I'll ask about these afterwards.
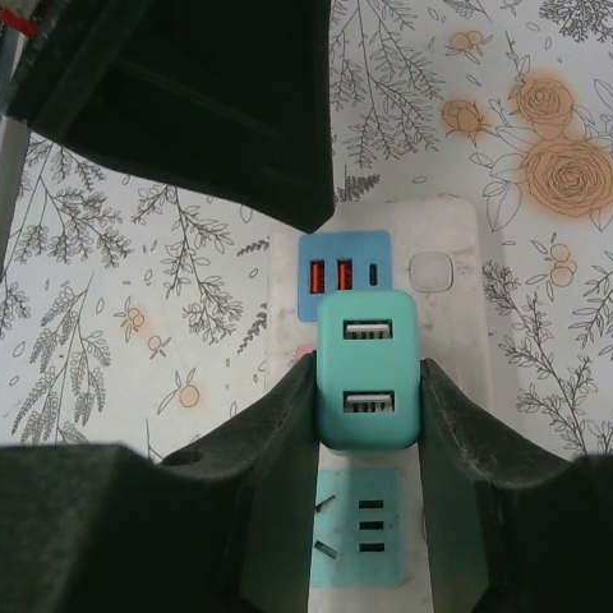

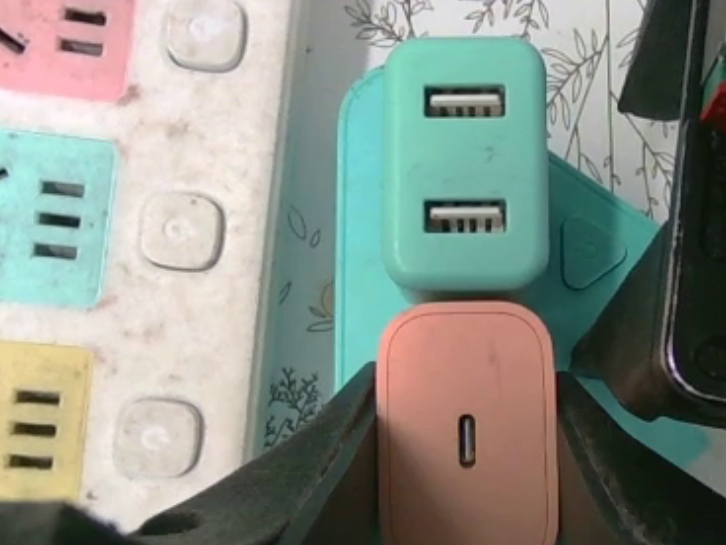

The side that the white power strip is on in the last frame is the left.
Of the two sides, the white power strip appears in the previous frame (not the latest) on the right.
